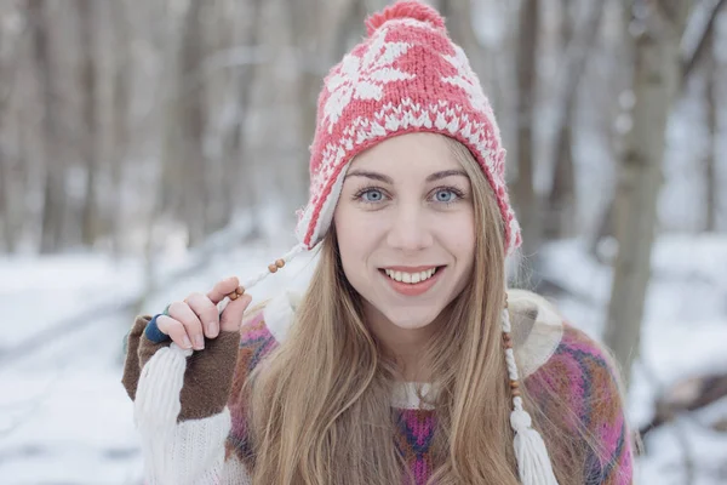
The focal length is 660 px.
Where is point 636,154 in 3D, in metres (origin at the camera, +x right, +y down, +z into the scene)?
(1.15, -0.37, 2.78)

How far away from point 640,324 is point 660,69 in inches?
42.5

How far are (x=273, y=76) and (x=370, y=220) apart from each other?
30.6ft

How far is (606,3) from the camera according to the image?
18.6ft

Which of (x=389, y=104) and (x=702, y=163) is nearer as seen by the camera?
(x=389, y=104)

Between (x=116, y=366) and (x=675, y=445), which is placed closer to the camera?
(x=675, y=445)

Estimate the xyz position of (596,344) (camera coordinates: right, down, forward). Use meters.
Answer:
(0.65, 0.29, 1.84)

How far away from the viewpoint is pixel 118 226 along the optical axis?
11.2 meters

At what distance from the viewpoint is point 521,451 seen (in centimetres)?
156

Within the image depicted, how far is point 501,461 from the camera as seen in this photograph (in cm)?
158

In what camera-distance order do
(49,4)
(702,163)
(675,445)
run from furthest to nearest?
1. (49,4)
2. (702,163)
3. (675,445)

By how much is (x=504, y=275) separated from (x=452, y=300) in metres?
0.15

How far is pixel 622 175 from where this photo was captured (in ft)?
9.39

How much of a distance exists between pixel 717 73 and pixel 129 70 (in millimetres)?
9374

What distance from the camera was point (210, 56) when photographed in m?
8.11

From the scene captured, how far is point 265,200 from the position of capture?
50.6 ft

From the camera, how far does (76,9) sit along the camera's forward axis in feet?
30.5

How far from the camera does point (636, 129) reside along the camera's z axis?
278cm

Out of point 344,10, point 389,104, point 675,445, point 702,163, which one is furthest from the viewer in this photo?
point 702,163

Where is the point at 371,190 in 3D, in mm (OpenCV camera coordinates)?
(19, -121, 1556)

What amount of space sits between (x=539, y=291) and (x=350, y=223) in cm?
451

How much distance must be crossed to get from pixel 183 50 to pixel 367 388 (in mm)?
6642

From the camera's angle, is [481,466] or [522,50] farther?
[522,50]
